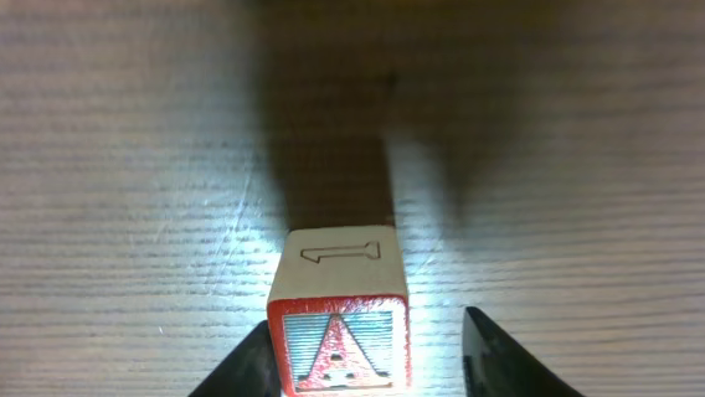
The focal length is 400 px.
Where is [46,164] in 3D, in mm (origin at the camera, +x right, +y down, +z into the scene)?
(-77, -9, 102)

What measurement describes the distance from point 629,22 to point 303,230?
0.09 m

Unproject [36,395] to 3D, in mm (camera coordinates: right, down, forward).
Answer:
(-105, 65, 134)

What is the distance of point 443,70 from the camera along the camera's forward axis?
0.09 m

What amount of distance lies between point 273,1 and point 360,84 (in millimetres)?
26

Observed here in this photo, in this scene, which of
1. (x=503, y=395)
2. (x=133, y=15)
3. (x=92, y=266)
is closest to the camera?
(x=503, y=395)

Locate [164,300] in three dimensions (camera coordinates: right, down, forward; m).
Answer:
(-0.055, 0.030, 0.119)

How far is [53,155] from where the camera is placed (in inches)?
3.99

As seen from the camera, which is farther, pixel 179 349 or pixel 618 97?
pixel 179 349

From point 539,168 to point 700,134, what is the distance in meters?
0.04

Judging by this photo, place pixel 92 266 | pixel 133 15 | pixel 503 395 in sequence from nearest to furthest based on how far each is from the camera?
1. pixel 503 395
2. pixel 133 15
3. pixel 92 266

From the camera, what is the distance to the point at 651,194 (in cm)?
10.4

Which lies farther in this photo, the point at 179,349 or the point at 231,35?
the point at 179,349

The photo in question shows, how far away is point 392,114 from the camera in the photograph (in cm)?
9.7

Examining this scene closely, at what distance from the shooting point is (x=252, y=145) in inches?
3.94

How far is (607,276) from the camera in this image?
4.51 inches

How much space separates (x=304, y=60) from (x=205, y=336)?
0.09 metres

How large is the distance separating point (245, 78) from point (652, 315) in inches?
5.34

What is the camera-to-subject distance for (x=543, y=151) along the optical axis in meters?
0.10

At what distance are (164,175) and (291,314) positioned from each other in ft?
0.16

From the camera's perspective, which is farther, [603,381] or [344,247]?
[603,381]

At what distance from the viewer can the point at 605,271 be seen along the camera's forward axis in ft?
0.37

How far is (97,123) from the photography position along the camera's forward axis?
9.8 centimetres
